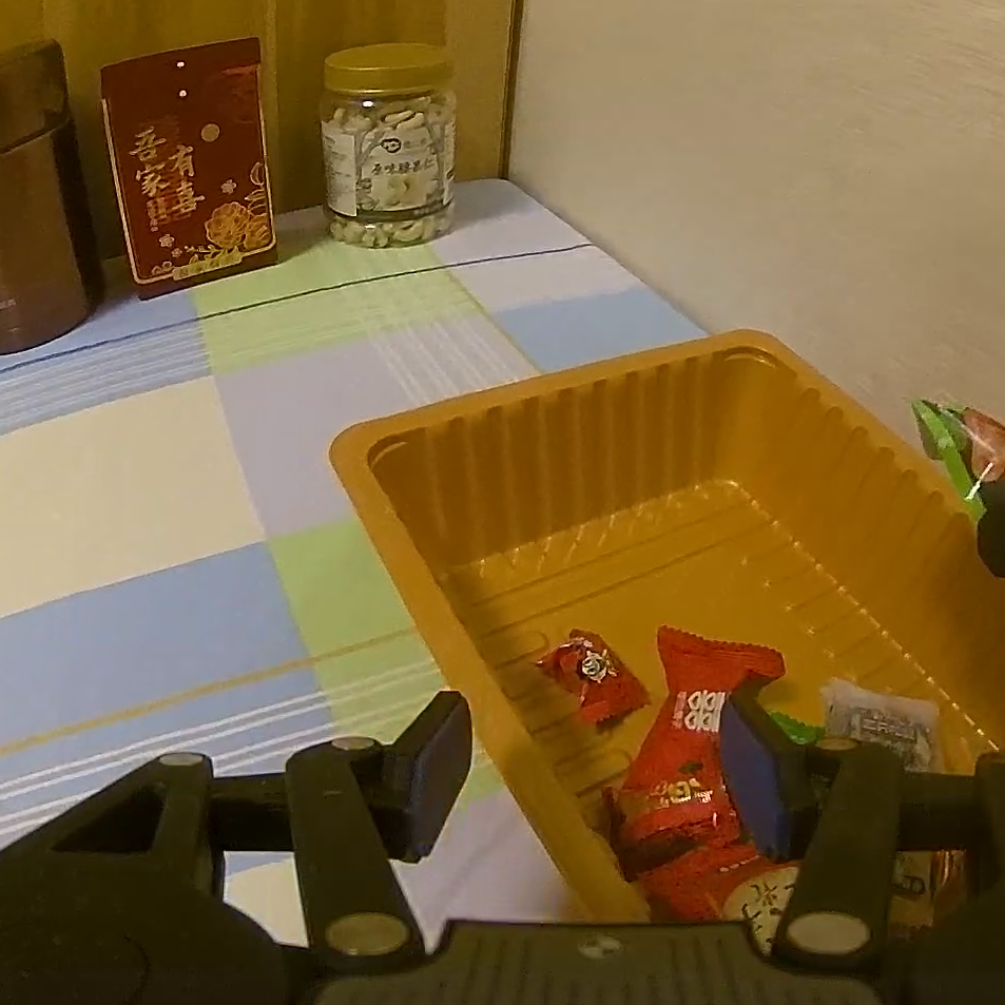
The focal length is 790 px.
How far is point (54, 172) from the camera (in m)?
0.38
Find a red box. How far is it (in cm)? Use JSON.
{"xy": [190, 157], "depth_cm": 41.8}
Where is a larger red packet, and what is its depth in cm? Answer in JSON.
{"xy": [694, 779], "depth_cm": 23.2}
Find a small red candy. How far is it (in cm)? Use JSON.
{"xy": [596, 676], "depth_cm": 27.4}
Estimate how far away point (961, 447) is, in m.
0.19
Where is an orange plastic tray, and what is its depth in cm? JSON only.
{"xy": [558, 387], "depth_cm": 31.3}
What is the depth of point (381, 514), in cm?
25.1
